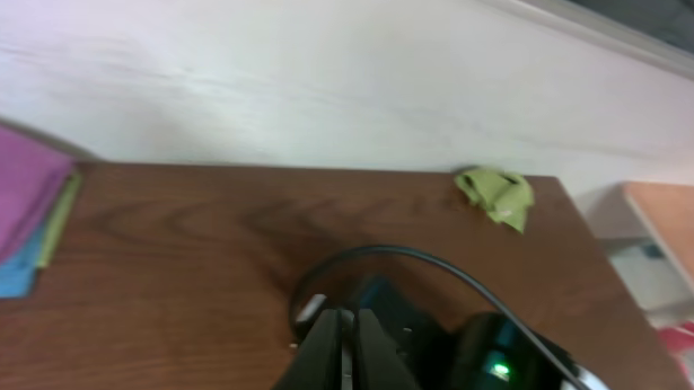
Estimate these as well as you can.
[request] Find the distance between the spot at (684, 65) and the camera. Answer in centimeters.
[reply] 75.2cm
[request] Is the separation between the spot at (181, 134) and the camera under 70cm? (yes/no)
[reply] yes
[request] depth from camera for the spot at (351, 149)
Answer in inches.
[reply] 27.4in
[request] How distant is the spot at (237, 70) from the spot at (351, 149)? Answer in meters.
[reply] 0.266m
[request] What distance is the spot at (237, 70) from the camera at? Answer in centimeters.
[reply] 50.0cm
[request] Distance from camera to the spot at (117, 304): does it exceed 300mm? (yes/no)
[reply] yes
